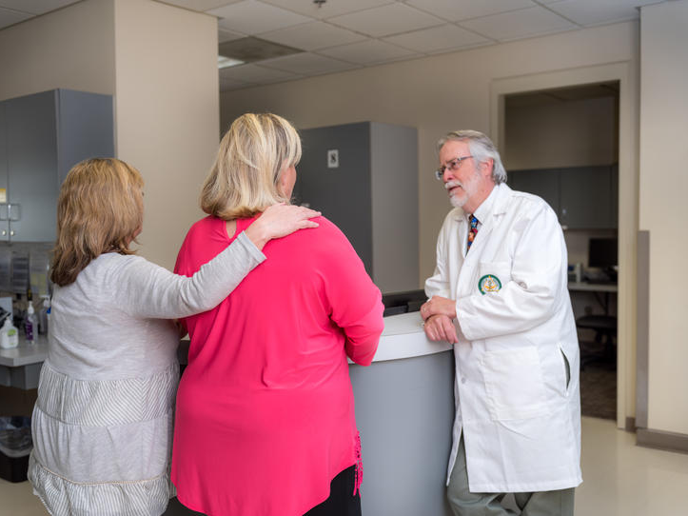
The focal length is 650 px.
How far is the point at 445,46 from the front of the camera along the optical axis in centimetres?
491

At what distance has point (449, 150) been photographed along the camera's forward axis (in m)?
2.40

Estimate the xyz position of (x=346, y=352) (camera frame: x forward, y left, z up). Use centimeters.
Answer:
(174, -1, -25)

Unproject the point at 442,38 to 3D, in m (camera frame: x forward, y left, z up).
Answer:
(4.69, -0.71, 1.57)

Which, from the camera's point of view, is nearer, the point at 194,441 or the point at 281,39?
the point at 194,441

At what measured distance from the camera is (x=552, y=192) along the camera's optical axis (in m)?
6.98

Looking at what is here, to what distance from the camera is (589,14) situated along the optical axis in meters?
4.17

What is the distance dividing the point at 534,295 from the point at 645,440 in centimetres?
258

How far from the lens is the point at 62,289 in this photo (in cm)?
167

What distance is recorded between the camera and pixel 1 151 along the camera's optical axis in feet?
11.6

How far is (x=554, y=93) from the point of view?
22.5 feet

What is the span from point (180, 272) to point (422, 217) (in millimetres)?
3895

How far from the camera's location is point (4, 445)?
137 inches

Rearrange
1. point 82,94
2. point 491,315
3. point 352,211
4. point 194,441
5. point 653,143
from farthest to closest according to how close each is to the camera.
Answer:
point 352,211, point 653,143, point 82,94, point 491,315, point 194,441

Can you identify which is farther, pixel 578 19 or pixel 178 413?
pixel 578 19

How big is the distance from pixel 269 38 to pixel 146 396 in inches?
137

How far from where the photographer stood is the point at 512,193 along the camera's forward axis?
7.79 ft

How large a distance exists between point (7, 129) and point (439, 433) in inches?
109

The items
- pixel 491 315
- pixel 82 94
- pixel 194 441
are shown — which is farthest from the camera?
pixel 82 94

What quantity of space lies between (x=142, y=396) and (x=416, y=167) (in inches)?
159

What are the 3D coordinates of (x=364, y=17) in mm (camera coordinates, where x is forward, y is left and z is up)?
(4159, -133, 1529)

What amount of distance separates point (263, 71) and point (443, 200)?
6.36 ft

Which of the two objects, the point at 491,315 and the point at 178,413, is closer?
the point at 178,413
